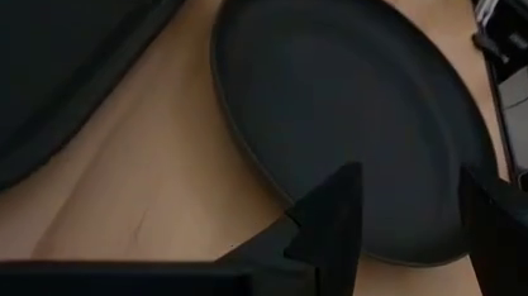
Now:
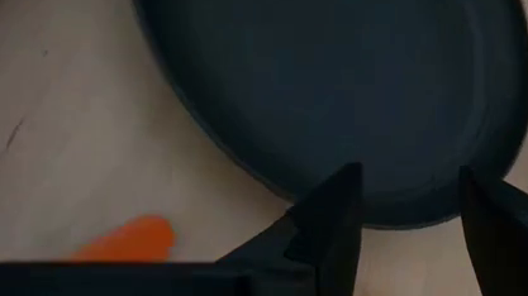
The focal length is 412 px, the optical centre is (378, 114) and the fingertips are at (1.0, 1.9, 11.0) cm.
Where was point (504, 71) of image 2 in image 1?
[470, 144]
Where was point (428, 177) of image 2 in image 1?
[430, 231]
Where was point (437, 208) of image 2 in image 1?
[441, 253]
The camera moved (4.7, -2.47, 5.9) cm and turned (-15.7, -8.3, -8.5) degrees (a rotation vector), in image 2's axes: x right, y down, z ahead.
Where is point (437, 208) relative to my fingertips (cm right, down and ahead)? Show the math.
Match in image 1: (441, 253)
Lens distortion: small
Corrected for the turn = (441, 253) rotated by (15.7, 8.3, 8.5) degrees = (486, 149)
Disparity in y = 149 - 208 = -59 px
Pixels from centre = 149 - 114 = 35 px
Depth = (focal length × move down - pixels from centre × move ahead) / disparity = (412 × (-2.47) - 35 × 5.9) / (-59) = (-1017.64 - 206.5) / (-59) = -1224.14 / (-59) = 20.7 cm
Right of the camera = (x - centre x) × depth / focal length = (437 - 378) × 20.7 / 412 = 3.0 cm
Down from the camera = (y - centre y) × depth / focal length = (208 - 114) × 20.7 / 412 = 4.7 cm
Offset = (right, down, depth) - fingertips = (3.0, 4.7, 20.7) - (1.0, 1.9, 11.0) = (2.0, 2.8, 9.7) cm
Between the fingers? no
